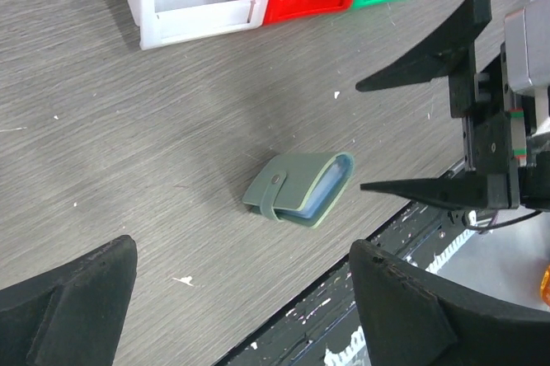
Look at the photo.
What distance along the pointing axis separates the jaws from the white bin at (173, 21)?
212 millimetres
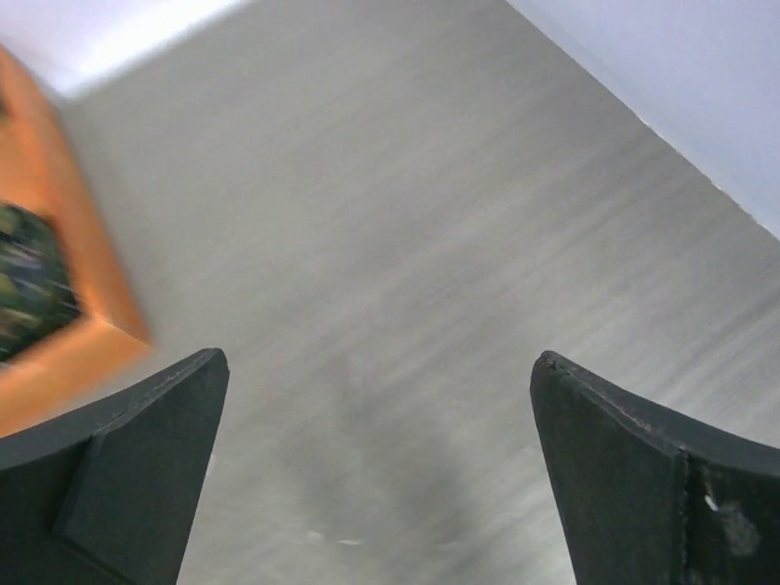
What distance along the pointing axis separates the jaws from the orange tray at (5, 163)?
202 millimetres
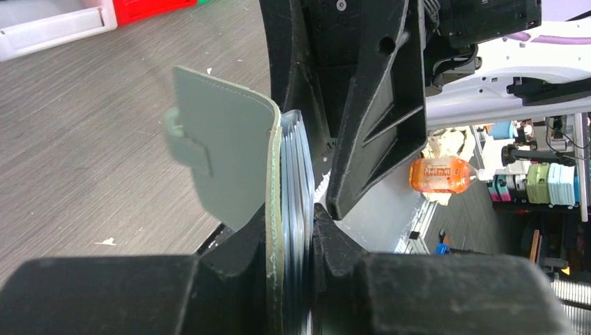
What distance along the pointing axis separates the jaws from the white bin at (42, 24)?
217 millimetres
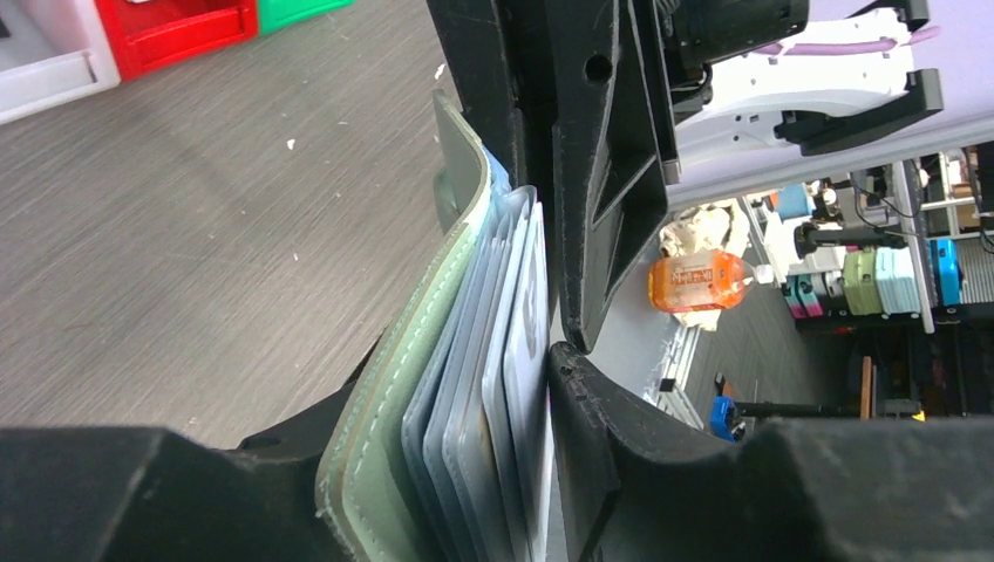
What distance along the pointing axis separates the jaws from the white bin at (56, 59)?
229 millimetres
